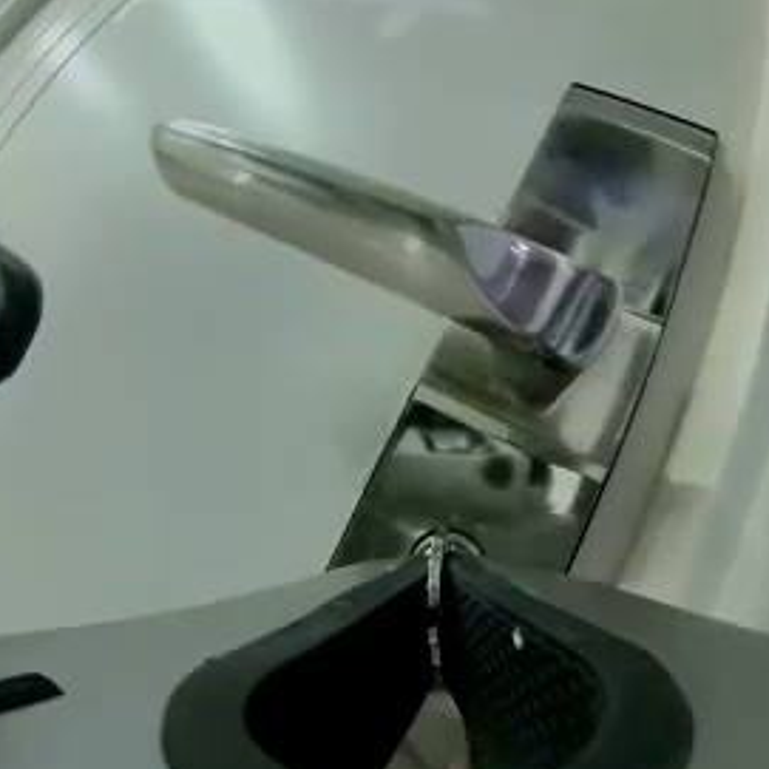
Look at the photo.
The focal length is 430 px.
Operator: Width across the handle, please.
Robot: 2.2 centimetres
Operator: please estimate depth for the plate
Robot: 15.5 centimetres
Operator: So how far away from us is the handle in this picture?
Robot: 9.2 centimetres
